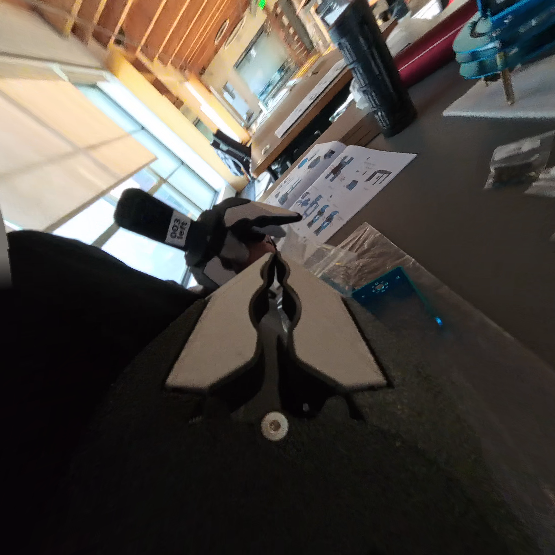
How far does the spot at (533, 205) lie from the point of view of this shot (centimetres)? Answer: 18.9 centimetres
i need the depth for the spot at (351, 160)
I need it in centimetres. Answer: 45.0 centimetres
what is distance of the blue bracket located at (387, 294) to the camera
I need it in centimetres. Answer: 23.8 centimetres
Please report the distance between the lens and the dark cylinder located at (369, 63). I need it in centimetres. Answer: 33.6 centimetres
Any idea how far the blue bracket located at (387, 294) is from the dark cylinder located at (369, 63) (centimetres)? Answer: 34.2 centimetres
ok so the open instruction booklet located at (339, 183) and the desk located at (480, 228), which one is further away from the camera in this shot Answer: the open instruction booklet
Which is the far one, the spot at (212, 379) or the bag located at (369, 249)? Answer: the bag located at (369, 249)
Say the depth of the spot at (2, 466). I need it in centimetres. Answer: 17.1 centimetres
